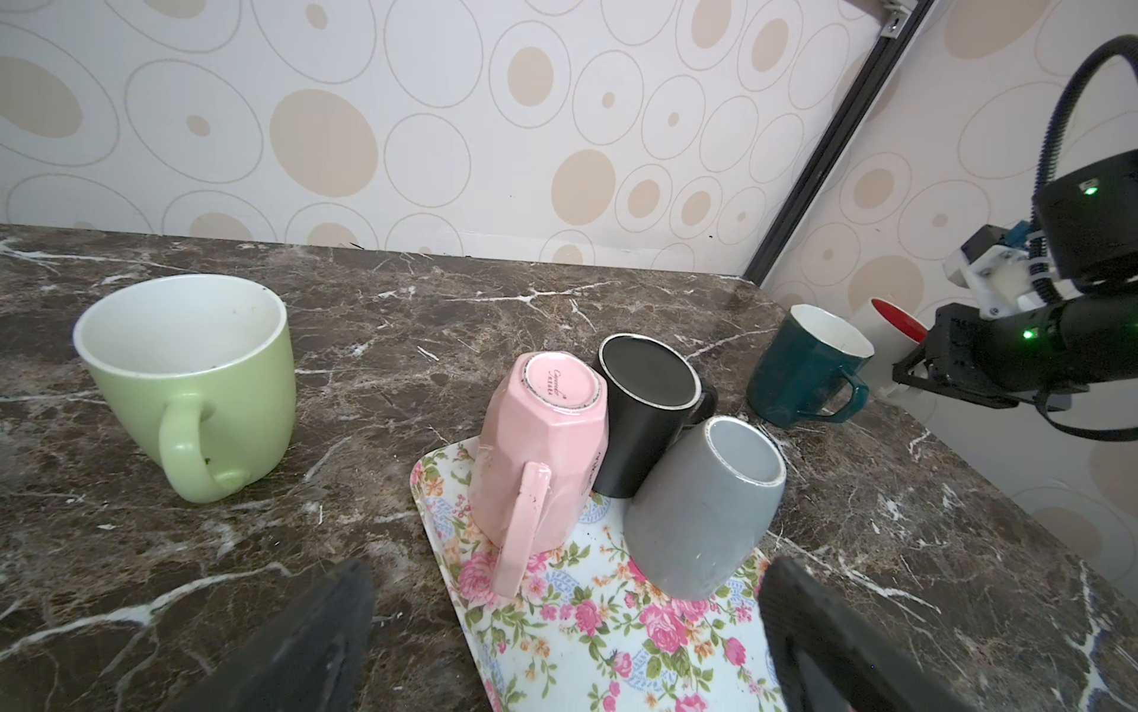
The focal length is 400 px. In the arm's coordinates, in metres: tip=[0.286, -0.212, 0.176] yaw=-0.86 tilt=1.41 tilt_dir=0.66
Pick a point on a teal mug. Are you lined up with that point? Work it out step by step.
Teal mug: at (801, 369)
Spot straight below the gripper: below the image
Gap right in the image: about 0.277 m
Gap up in the image: about 0.266 m
Image right, in the arm's axes = (cos(yaw), sin(yaw)) = (cos(-0.86), sin(-0.86)) = (0.652, -0.758)
Image up, in the arm's axes = (-sin(yaw), cos(yaw)) = (0.758, 0.652)
Move = gap right * image right + gap up * image up = 0.277 * (0.652, -0.758) + 0.266 * (0.758, 0.652) = (0.382, -0.037) m
New position = tip + move = (0.286, -0.212) + (0.382, -0.037) = (0.668, -0.249) m
Distance to move = sqrt(0.382^2 + (-0.037)^2) = 0.384 m
Lined up (within 0.02 m)? 0.384 >= 0.02, so no
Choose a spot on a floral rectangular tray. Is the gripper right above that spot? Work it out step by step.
Floral rectangular tray: at (615, 647)
Spot straight below the gripper: below the image
Gap right in the image: about 0.081 m
Gap up in the image: about 0.050 m
Image right, in the arm's axes = (cos(yaw), sin(yaw)) = (cos(-0.86), sin(-0.86)) = (0.652, -0.758)
Image up, in the arm's axes = (-sin(yaw), cos(yaw)) = (0.758, 0.652)
Move = gap right * image right + gap up * image up = 0.081 * (0.652, -0.758) + 0.050 * (0.758, 0.652) = (0.091, -0.029) m
New position = tip + move = (0.286, -0.212) + (0.091, -0.029) = (0.377, -0.241) m
Distance to move = sqrt(0.091^2 + (-0.029)^2) = 0.096 m
Lined up (within 0.02 m)? 0.096 >= 0.02, so no
